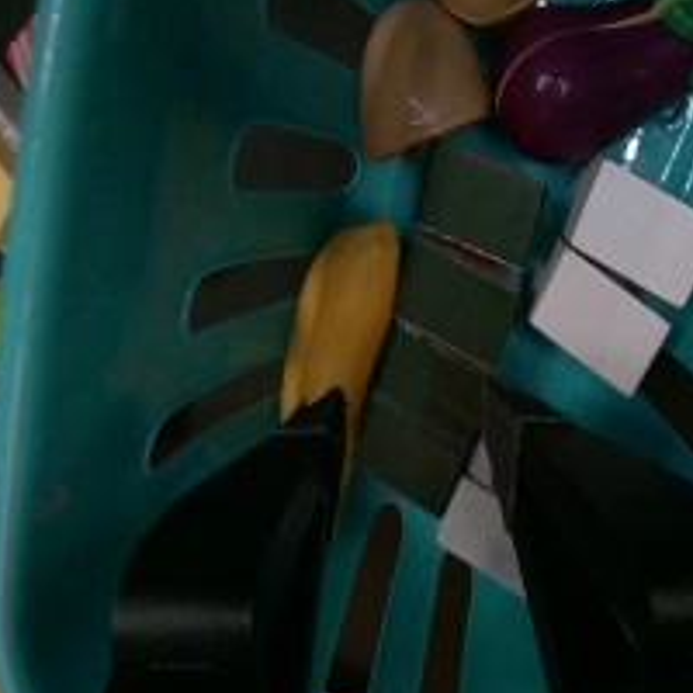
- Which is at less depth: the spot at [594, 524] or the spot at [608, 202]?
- The spot at [594, 524]
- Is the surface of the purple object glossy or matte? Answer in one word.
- Glossy
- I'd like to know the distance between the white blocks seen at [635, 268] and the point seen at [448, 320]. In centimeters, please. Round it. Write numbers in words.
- Six centimetres
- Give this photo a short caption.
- Gripper reaching into a basket of toy food and blocks
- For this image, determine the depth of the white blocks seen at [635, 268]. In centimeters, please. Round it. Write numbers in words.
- Sixteen centimetres
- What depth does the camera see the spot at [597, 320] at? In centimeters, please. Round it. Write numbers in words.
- Seventeen centimetres
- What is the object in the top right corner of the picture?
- It is a toy eggplant.
